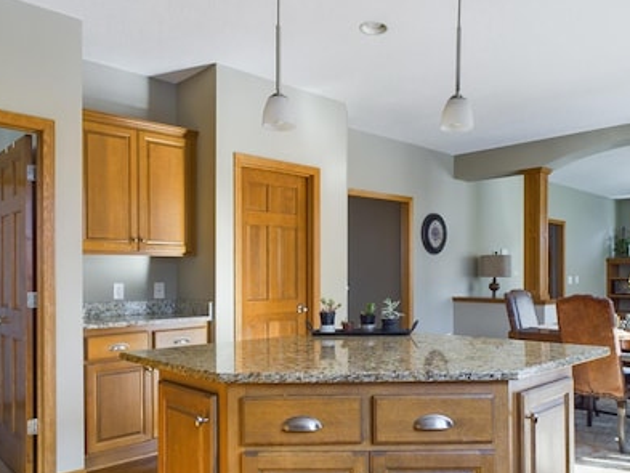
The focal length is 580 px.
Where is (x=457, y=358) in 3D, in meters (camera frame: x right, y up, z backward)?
(0.48, -0.41, -1.90)

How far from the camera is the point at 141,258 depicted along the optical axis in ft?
14.3

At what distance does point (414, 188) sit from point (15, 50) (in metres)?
4.23

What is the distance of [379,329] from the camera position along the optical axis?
267cm

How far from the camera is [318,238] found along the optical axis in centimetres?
478

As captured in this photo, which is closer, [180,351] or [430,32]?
[180,351]

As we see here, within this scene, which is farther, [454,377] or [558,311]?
[558,311]

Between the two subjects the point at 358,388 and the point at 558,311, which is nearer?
the point at 358,388

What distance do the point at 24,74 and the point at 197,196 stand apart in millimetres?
1365

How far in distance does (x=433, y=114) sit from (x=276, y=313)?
2.38m

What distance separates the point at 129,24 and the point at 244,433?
9.00 feet

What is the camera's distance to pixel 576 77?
423 cm

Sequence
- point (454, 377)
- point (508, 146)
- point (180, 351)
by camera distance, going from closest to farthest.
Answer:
point (454, 377)
point (180, 351)
point (508, 146)

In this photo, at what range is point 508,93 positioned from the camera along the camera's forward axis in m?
4.64

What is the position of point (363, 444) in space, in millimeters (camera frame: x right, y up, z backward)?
(144, -613, -1690)

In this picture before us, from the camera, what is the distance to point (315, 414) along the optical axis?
1.70 m

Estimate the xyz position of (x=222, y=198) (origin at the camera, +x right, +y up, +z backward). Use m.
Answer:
(-0.64, 0.27, -4.17)

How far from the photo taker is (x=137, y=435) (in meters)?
3.78

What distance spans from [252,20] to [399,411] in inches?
100

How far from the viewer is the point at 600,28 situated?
3.38m

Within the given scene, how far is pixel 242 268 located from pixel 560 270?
6.51 m

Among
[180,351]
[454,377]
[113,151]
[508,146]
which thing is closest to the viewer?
[454,377]

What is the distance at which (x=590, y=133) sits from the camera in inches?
226
